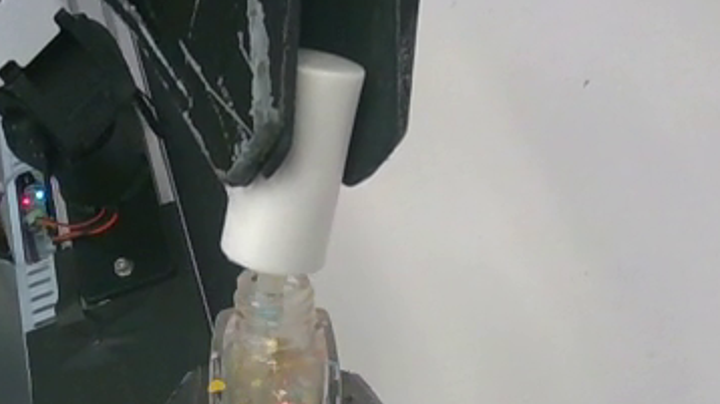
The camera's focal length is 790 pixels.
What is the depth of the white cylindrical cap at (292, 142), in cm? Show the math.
Physical span ≈ 3.1 cm
Edges: (265, 271), (312, 51)
Span in pixels = sqrt((312 - 265)^2 + (271 - 51)^2) = 225 px
Distance from the camera = focal length * physical span / span in pixels = 790 * 3.1 / 225 = 10.9 cm
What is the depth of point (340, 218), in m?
0.547
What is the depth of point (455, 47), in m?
0.604
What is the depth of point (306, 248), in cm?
11.4
